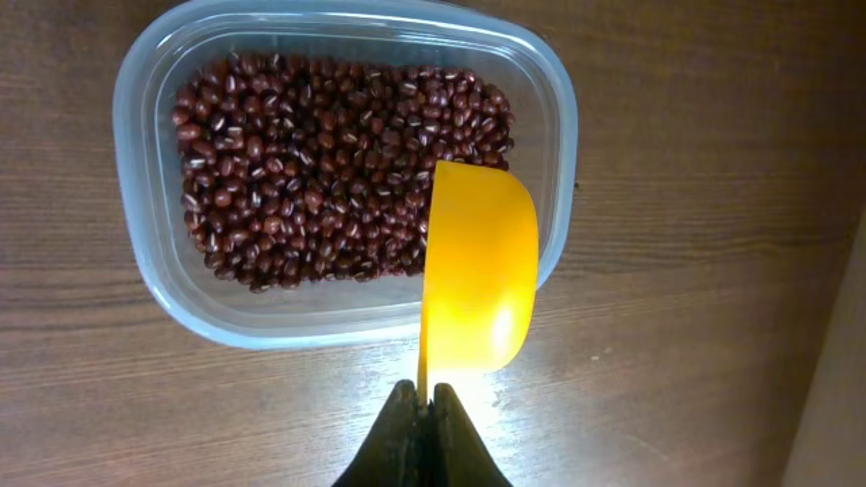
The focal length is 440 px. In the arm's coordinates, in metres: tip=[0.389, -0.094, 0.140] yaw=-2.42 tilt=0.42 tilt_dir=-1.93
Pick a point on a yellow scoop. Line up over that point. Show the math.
Yellow scoop: pixel (482, 237)
Where the gripper would land: (342, 270)
Error right in the picture ≈ 0.018 m
Error up in the picture ≈ 0.032 m
Picture right, in the arm's axes = (cos(yaw), sin(yaw)) = (cos(-2.42), sin(-2.42)) = (-0.751, -0.661)
Picture up, in the arm's axes = (-sin(yaw), cos(yaw)) = (0.661, -0.751)
Move = error right × picture right + error up × picture up = 0.018 × (-0.751, -0.661) + 0.032 × (0.661, -0.751) = (0.008, -0.036) m
Target = tip + move = (0.389, -0.094) + (0.008, -0.036) = (0.397, -0.130) m
Length of the move = √(0.008² + (-0.036)²) = 0.037 m
Lined up to begin with (within 0.02 m)? 0.037 ≥ 0.02, so no
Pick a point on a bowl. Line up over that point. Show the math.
Bowl: pixel (380, 31)
Where the gripper would land: (342, 270)
Error right in the picture ≈ 0.013 m
Error up in the picture ≈ 0.091 m
Picture right, in the arm's axes = (cos(yaw), sin(yaw)) = (cos(-2.42), sin(-2.42)) = (-0.751, -0.661)
Picture up, in the arm's axes = (-sin(yaw), cos(yaw)) = (0.661, -0.751)
Move = error right × picture right + error up × picture up = 0.013 × (-0.751, -0.661) + 0.091 × (0.661, -0.751) = (0.050, -0.077) m
Target = tip + move = (0.389, -0.094) + (0.050, -0.077) = (0.439, -0.171) m
Length of the move = √(0.050² + (-0.077)²) = 0.092 m
Lined up to begin with (within 0.02 m)? 0.092 ≥ 0.02, so no
